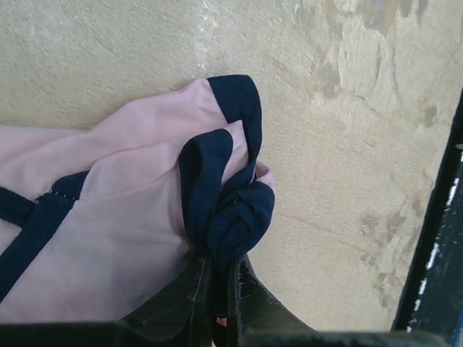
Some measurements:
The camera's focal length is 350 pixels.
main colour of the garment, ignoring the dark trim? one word pink
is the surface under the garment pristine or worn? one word worn
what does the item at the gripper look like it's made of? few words soft fabric
How far the fingers are from the underwear at [96, 211]? No need to be exact. 5 centimeters
